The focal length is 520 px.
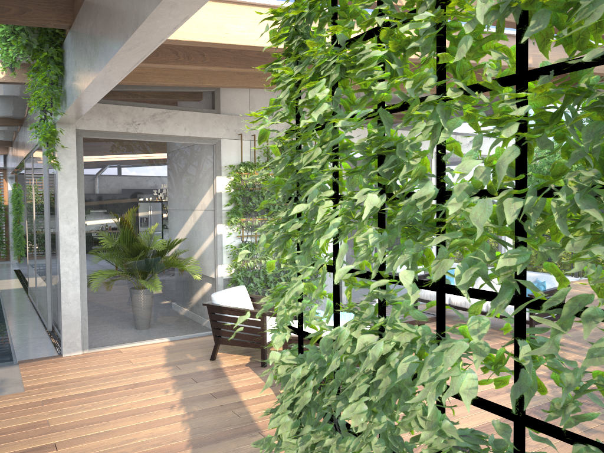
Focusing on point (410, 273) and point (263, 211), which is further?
point (263, 211)

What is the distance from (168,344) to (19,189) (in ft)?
38.3

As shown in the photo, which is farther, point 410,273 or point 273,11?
point 273,11

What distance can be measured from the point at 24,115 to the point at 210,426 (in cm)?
817

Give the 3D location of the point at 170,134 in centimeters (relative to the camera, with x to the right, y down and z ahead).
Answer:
(-168, -117, 668)

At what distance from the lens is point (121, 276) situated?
255 inches

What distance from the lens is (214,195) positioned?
709 centimetres

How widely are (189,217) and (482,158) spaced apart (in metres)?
6.10

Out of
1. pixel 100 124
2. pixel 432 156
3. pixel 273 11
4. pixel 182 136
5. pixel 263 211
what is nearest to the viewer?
pixel 432 156

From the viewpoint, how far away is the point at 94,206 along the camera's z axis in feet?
20.6

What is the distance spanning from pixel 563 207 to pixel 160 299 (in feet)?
20.9

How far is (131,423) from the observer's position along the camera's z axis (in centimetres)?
420

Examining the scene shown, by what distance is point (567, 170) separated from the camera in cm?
86

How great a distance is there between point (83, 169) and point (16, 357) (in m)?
2.36

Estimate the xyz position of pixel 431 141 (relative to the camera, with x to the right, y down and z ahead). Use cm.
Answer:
(28, -19, 114)

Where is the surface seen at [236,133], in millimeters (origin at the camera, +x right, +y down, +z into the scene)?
(-893, -1280, 7164)

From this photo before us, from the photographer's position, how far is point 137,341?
660 centimetres

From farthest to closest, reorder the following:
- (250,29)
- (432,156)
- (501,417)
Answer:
1. (250,29)
2. (501,417)
3. (432,156)

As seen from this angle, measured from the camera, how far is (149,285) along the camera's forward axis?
666 centimetres

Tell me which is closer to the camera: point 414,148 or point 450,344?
point 450,344

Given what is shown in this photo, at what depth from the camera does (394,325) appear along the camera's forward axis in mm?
1239

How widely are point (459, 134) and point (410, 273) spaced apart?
901 centimetres

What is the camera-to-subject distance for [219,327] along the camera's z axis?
583 centimetres
